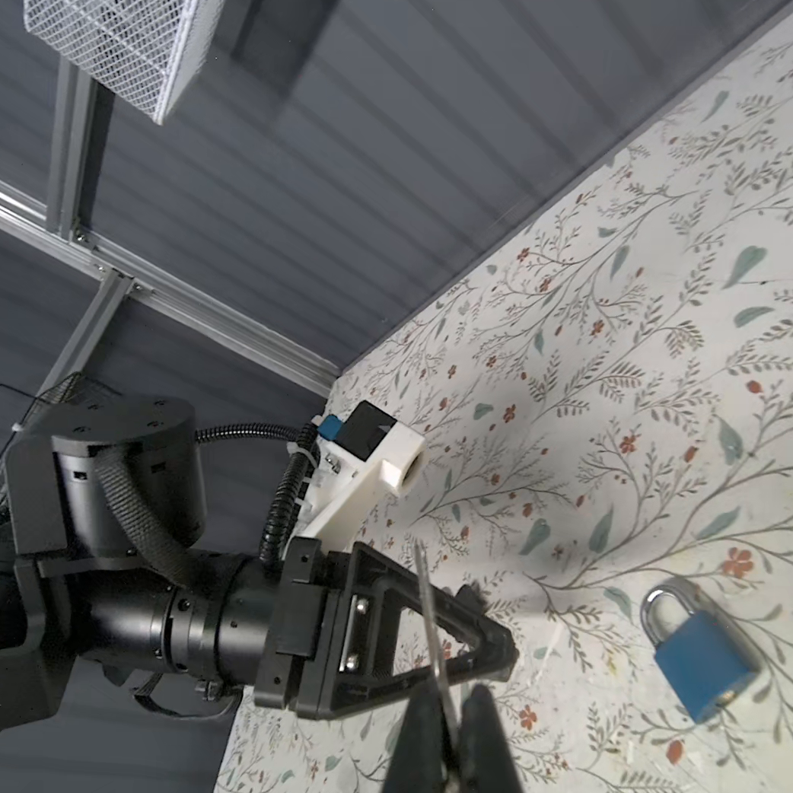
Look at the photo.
Question: open gripper how much for the padlock (cm)?
Answer: 3.8 cm

Question: How far does the camera sit from the padlock (cm)?
Answer: 24.6 cm

Question: I'd like the real length of the padlock, please. (in cm)
Answer: 6.8 cm

